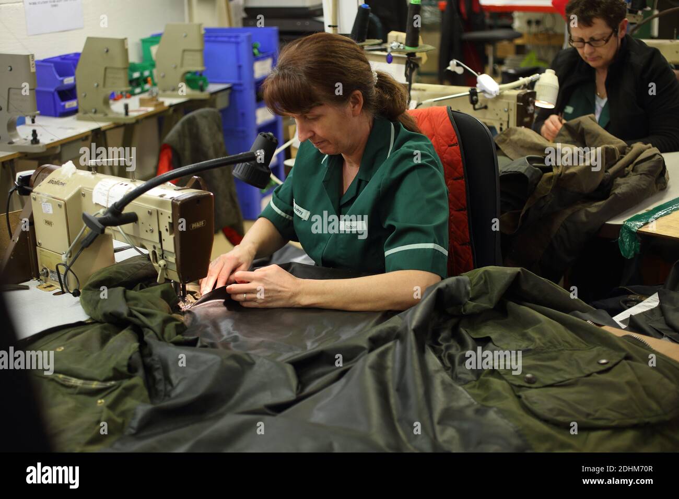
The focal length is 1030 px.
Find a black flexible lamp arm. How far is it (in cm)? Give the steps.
Position in the image: (242, 171)
Edge pixels: (85, 224), (274, 149)
Apparent size = √((274 − 85)² + (224 − 149)²) = 203 px
Actual size ≈ 34.1 cm
Distance from the camera = focal length × actual size / apparent size = 1030 × 34.1 / 203 = 173.0 cm
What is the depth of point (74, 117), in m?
3.300
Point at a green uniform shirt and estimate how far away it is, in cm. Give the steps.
Position in the image: (368, 205)
Edge pixels: (262, 211), (447, 204)
Apparent size = √((447 − 262)² + (211 − 204)²) = 185 px
Actual size ≈ 34.9 cm
Distance from the camera = focal length × actual size / apparent size = 1030 × 34.9 / 185 = 194.3 cm
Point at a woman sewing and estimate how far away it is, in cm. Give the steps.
Position in the image: (346, 189)
Edge pixels: (341, 307), (350, 40)
Apparent size = √((350 − 341)² + (307 − 40)²) = 267 px
Actual size ≈ 49.3 cm
Distance from the camera = focal length × actual size / apparent size = 1030 × 49.3 / 267 = 190.2 cm
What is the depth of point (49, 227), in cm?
187.9
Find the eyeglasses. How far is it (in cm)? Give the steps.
Position in the image: (591, 41)
Edge pixels: (568, 44), (617, 33)
Apparent size = √((617 − 568)² + (44 − 33)²) = 50 px
Actual size ≈ 13.3 cm
Distance from the camera = focal length × actual size / apparent size = 1030 × 13.3 / 50 = 274.0 cm
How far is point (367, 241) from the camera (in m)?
1.951
